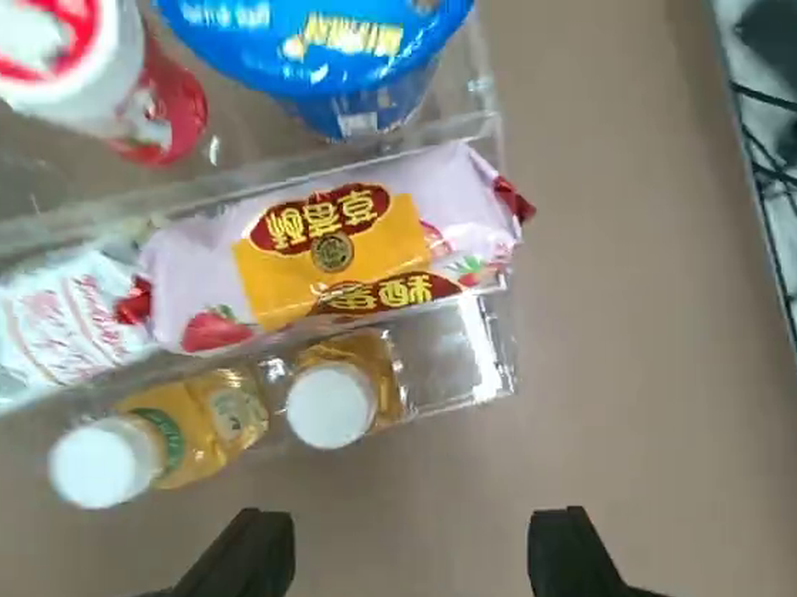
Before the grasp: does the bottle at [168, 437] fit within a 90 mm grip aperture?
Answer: Yep.
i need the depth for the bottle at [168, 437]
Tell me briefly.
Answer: The bottle at [168, 437] sits about 284 mm away.
